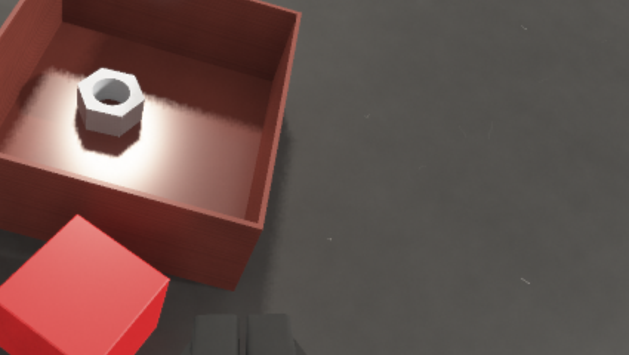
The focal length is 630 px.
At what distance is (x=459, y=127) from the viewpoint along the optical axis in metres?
0.512

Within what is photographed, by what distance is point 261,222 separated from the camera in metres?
0.314

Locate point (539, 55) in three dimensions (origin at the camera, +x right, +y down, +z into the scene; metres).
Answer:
(0.205, -0.114, 0.609)

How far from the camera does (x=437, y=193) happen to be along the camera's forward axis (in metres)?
0.461

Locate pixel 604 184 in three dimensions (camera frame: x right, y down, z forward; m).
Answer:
(0.223, 0.005, 0.523)

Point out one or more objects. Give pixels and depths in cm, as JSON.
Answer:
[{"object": "block", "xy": [79, 311], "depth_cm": 26.9}, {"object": "nut", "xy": [114, 90], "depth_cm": 40.9}, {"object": "bin", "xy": [179, 133], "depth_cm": 41.6}]

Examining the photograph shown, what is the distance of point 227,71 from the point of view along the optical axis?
1.530ft

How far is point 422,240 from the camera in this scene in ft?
1.413

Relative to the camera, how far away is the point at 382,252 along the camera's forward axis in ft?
1.359

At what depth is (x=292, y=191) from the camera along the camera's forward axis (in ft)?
1.381

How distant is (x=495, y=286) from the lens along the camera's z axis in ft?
1.400
